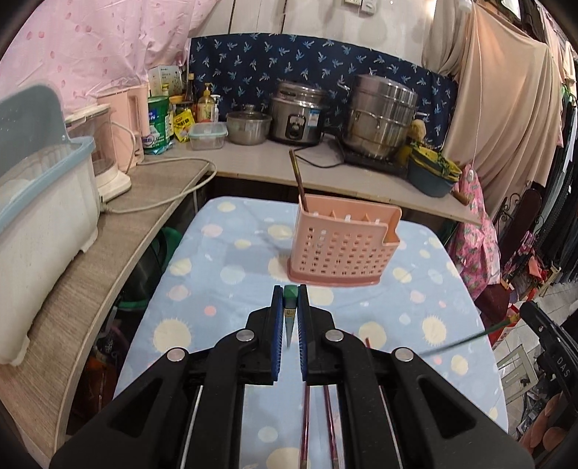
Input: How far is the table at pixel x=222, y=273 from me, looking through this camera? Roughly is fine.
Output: The table at pixel x=222, y=273 is at a depth of 395mm.
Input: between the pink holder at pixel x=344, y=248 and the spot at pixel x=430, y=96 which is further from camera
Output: Between the pink holder at pixel x=344, y=248 and the spot at pixel x=430, y=96, the more distant from the lens is the spot at pixel x=430, y=96.
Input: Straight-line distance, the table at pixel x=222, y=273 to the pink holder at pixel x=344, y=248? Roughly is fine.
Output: Going straight from the table at pixel x=222, y=273 to the pink holder at pixel x=344, y=248 covers 219mm.
